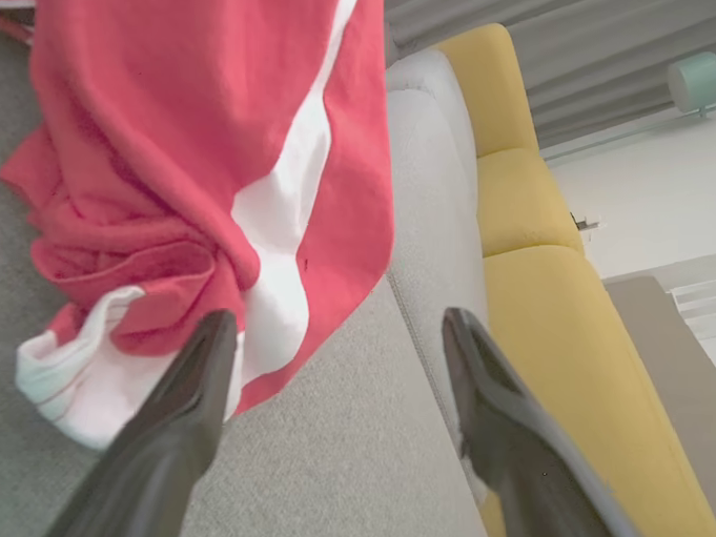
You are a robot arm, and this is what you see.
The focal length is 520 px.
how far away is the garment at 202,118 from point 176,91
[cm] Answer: about 0.8 centimetres
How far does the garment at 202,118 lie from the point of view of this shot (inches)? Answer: about 4.9 inches
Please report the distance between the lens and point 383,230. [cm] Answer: about 18.1 centimetres
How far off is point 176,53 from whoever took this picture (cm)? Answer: about 11.9 centimetres
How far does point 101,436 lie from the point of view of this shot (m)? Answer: about 0.112 metres
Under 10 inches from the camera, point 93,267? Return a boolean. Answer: true
